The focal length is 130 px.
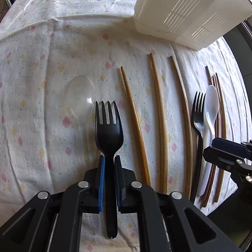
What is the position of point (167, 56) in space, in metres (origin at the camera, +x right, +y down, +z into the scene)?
(0.062, -0.100, 0.162)

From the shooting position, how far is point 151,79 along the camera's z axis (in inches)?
5.93

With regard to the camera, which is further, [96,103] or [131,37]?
[131,37]

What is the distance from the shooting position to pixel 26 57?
0.112 meters

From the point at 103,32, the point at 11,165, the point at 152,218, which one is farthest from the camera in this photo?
the point at 103,32

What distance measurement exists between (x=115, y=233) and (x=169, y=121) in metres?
0.142

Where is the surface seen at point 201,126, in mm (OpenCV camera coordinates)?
(108, 1, 162)

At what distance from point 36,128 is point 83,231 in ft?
0.439

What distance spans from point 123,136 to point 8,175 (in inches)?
5.74

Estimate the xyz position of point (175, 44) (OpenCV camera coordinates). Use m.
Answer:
(0.087, -0.134, 0.171)

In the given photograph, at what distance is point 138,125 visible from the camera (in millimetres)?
137

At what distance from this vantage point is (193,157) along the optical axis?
0.157m

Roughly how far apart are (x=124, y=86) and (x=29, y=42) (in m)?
0.152

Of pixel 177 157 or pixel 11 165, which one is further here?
pixel 177 157

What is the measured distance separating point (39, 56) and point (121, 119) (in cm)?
13.1

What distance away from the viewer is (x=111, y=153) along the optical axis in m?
0.118

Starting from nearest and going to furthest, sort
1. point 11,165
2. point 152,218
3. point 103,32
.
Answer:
point 152,218 → point 11,165 → point 103,32

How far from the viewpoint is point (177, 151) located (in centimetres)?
15.1

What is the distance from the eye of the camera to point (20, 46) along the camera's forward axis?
109 millimetres

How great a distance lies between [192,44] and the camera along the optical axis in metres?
0.167

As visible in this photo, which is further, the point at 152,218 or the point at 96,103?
the point at 96,103

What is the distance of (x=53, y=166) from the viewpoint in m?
0.113
